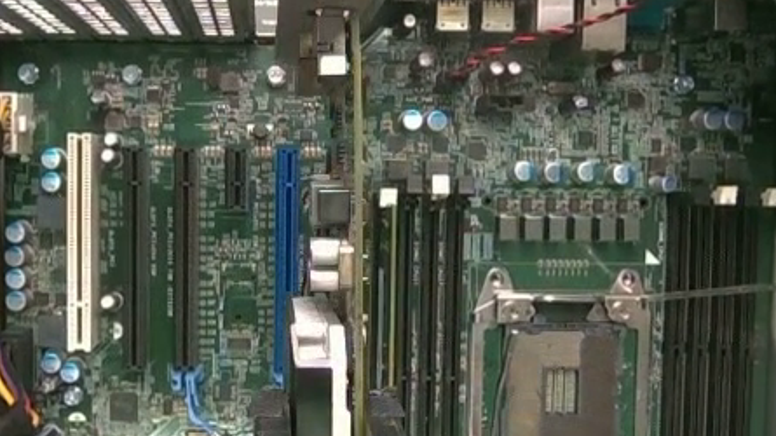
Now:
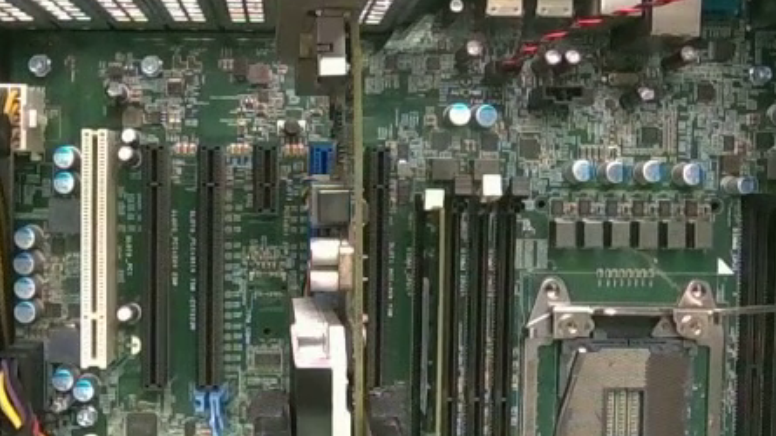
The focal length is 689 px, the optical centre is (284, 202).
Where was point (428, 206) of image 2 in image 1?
[382, 203]
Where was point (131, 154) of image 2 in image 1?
[113, 155]
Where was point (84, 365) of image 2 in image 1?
[70, 349]
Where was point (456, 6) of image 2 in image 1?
[409, 21]
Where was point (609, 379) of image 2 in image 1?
[548, 359]
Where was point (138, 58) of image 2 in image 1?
[119, 67]
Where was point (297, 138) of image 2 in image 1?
[265, 141]
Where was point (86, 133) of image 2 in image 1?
[71, 137]
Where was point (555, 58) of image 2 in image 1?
[499, 69]
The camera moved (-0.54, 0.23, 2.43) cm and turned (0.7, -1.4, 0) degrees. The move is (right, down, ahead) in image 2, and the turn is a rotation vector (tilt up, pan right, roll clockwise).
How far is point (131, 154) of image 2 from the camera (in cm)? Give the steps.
Same point in image 1: (113, 155)
Lens distortion: small
Corrected for the turn = (113, 155) rotated by (-0.7, 1.4, 0) degrees = (131, 164)
Shift in y = 164 - 154 = 10 px
Pixels from centre = 164 - 202 = -38 px
Depth = (focal length * move down - pixels from centre * move ahead) / shift = (689 * 0.23 - (-38) * 2.43) / 10 = (158.47 - (-92.34)) / 10 = 250.81 / 10 = 25.1 cm
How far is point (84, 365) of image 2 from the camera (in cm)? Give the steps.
Same point in image 1: (70, 349)
Lens distortion: small
Corrected for the turn = (70, 349) rotated by (-0.7, 1.4, 0) degrees = (88, 357)
Shift in y = 357 - 365 = -8 px, too small to triangulate
Depth by eye: about 24.3 cm
